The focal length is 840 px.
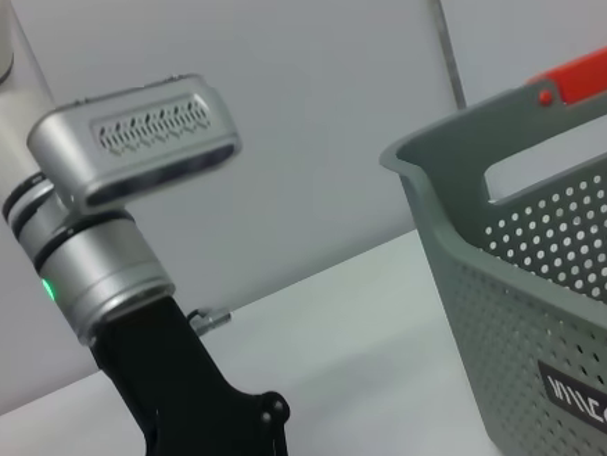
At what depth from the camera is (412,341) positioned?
669mm

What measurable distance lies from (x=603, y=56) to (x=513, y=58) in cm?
31.6

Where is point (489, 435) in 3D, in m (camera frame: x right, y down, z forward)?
(0.110, 0.123, 0.499)

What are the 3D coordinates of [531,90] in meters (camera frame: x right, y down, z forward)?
(0.136, -0.082, 0.511)

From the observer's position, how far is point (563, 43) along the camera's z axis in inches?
30.02

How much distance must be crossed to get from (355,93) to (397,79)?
0.155 feet

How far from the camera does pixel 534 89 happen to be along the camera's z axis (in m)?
0.51

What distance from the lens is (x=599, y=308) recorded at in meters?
0.31

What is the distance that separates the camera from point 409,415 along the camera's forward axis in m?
0.57

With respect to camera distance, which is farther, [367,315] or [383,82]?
[383,82]

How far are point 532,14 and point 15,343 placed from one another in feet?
1.96

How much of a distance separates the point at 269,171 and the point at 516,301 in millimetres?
527

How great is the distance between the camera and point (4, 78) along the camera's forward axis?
487 millimetres

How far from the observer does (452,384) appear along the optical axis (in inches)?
23.27

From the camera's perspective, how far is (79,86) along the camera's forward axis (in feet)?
2.65

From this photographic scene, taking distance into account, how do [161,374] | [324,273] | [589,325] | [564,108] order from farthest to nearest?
1. [324,273]
2. [564,108]
3. [161,374]
4. [589,325]

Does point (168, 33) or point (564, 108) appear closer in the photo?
point (564, 108)

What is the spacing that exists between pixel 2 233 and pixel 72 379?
172mm

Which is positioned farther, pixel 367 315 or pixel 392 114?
pixel 392 114

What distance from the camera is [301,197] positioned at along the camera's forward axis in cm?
89.3

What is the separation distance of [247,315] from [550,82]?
41.8cm

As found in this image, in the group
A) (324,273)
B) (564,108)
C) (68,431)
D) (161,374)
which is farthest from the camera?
(324,273)

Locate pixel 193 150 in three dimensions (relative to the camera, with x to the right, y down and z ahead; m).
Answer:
(-0.056, -0.039, 0.425)
